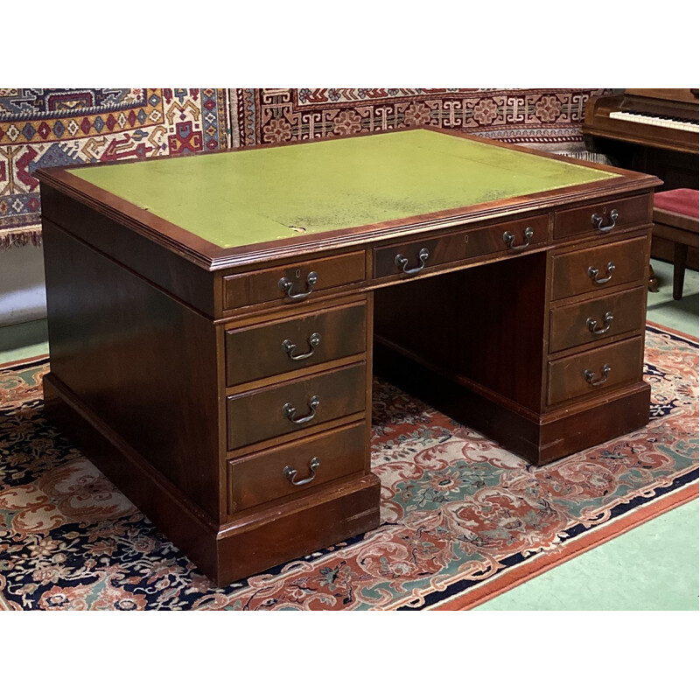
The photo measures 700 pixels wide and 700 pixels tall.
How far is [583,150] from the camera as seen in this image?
5.93 meters

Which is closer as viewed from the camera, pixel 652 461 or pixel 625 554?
pixel 625 554

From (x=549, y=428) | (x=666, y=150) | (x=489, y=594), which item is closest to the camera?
(x=489, y=594)

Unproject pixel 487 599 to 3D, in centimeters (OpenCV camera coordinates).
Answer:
(36, 66, 274)

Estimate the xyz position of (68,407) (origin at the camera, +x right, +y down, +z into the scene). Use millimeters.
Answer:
(-955, 195, 3555)

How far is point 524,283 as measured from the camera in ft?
11.1

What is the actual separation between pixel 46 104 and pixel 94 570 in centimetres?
232

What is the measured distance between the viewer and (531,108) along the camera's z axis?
18.8 ft

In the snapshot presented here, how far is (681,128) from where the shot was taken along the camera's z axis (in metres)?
5.28

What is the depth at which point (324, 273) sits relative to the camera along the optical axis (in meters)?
2.72

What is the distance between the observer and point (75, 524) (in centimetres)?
309

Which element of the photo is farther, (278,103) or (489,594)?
(278,103)

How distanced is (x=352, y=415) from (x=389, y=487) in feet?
1.65

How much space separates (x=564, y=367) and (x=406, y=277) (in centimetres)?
80

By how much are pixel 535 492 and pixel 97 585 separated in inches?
54.4

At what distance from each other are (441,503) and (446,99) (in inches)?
113

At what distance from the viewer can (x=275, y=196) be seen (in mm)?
3133

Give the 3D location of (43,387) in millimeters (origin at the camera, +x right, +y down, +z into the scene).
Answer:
(-1111, 135, 3791)

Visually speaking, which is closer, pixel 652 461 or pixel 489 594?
pixel 489 594

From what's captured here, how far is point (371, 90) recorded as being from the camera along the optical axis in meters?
5.21

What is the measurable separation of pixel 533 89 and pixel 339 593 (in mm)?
3745

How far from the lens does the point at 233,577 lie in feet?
9.20

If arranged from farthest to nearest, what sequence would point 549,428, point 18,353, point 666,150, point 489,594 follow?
point 666,150 → point 18,353 → point 549,428 → point 489,594
